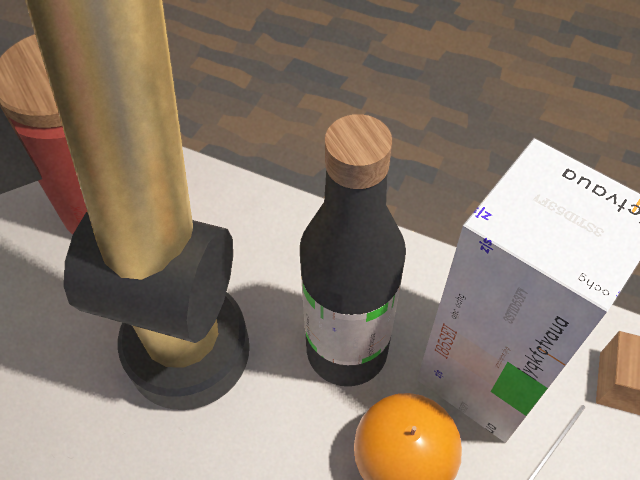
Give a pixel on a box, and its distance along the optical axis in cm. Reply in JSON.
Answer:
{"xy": [529, 285], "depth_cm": 31.5}

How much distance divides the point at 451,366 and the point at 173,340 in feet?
0.574

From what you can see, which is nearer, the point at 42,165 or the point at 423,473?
the point at 423,473

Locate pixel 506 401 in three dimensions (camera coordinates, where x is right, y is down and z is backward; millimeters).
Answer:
(114, 99, -414)

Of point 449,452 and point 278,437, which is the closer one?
point 449,452

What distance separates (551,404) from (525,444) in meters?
0.036

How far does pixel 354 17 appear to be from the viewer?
1.924m

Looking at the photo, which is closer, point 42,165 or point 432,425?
point 432,425

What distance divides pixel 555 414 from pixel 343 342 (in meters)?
0.167

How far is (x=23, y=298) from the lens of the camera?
1.717 feet

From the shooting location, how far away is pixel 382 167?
30.3 centimetres

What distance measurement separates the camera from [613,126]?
1.695 metres

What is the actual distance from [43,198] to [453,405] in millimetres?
374

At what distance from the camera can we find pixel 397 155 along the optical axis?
165.3 cm

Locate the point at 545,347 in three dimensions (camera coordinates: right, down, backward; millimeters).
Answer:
(114, 54, -343)

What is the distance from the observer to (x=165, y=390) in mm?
447

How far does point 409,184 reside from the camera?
1605 mm

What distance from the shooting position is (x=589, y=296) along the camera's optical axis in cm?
29.4
